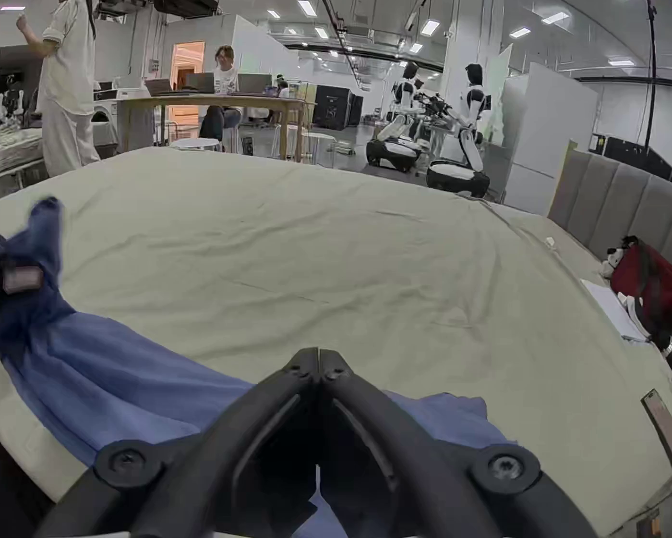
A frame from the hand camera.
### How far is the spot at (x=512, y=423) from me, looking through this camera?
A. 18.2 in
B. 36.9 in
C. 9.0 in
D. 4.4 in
C. 9.0 in

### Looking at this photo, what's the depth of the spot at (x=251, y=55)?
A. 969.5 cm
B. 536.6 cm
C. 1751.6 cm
B. 536.6 cm

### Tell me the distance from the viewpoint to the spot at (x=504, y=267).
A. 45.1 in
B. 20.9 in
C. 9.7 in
B. 20.9 in

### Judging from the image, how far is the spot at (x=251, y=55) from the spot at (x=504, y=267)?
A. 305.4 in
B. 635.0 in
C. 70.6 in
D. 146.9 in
A. 305.4 in

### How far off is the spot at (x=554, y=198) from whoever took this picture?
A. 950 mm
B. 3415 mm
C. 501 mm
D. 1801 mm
A. 950 mm

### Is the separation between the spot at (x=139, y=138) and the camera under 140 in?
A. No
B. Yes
B. Yes

